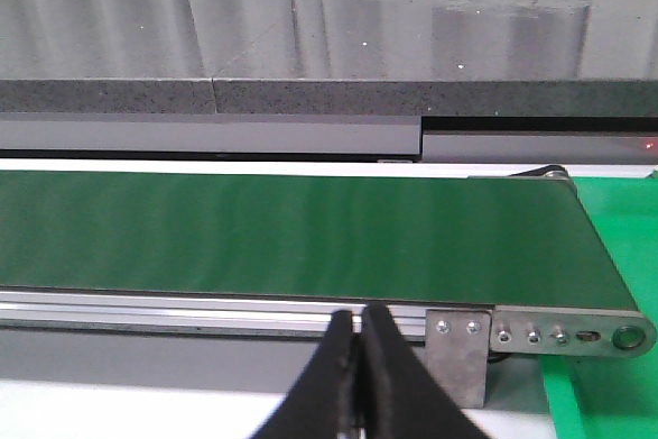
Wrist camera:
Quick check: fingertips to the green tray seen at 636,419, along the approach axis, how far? 13.2 centimeters
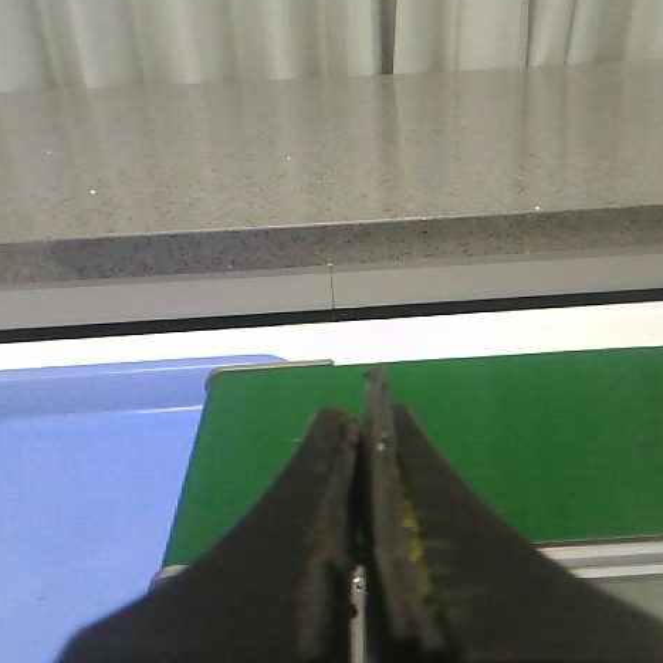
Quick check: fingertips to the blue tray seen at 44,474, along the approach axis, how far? 28.8 centimeters
